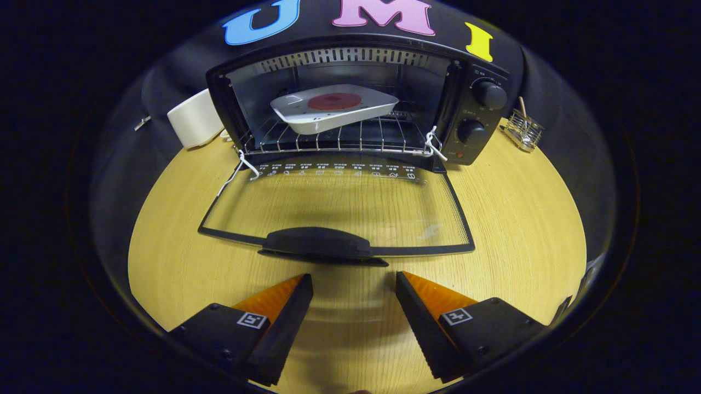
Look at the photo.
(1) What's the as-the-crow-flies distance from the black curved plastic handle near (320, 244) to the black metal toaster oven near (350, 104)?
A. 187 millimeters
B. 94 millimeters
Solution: A. 187 millimeters
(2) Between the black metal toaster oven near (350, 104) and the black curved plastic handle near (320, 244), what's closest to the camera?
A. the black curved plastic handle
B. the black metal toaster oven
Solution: A. the black curved plastic handle
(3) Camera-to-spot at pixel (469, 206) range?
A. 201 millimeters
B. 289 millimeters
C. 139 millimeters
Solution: A. 201 millimeters
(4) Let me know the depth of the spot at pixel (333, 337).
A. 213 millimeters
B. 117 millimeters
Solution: B. 117 millimeters
